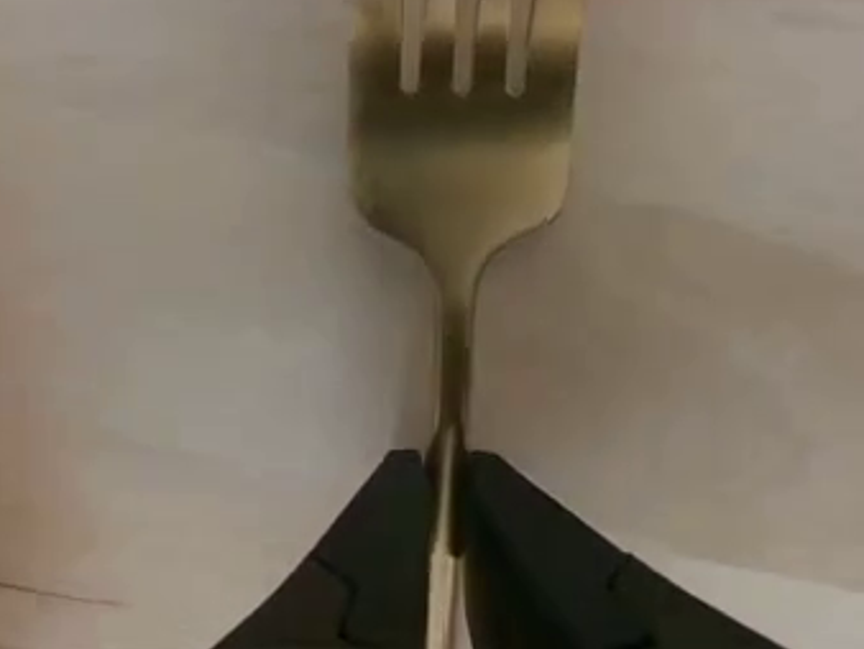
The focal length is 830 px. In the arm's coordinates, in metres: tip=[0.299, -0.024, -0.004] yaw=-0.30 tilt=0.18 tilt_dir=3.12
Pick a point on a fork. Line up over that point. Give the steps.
Fork: at (458, 67)
Where the gripper would land: (460, 455)
Gap right in the picture ≈ -0.002 m
Gap up in the picture ≈ 0.053 m
Picture right, in the arm's axes = (cos(yaw), sin(yaw)) = (cos(-0.30), sin(-0.30)) = (0.955, -0.296)
Picture up, in the arm's axes = (-sin(yaw), cos(yaw)) = (0.296, 0.955)
Move = gap right · picture right + gap up · picture up = -0.002 · (0.955, -0.296) + 0.053 · (0.296, 0.955) = (0.014, 0.051) m
Goal = tip + move = (0.299, -0.024) + (0.014, 0.051) = (0.313, 0.027) m
Length of the move = √(0.014² + 0.051²) = 0.053 m
Lined up before the move (within 0.02 m)? 0.053 ≥ 0.02, so no
